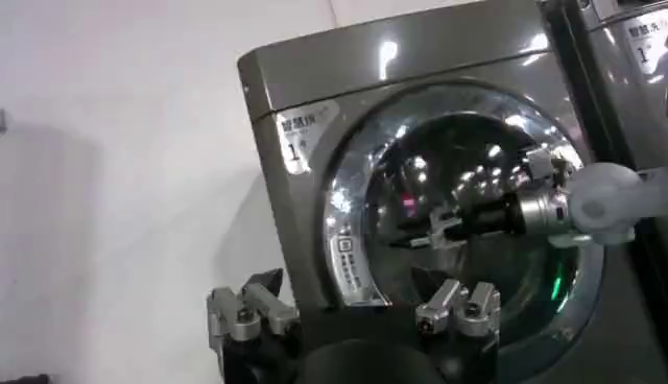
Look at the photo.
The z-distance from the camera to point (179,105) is 1.39 m.
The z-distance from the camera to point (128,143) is 1.34 m.
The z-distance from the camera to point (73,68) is 1.35 m.
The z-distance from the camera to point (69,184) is 1.29 m.
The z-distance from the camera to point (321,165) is 0.66 m.
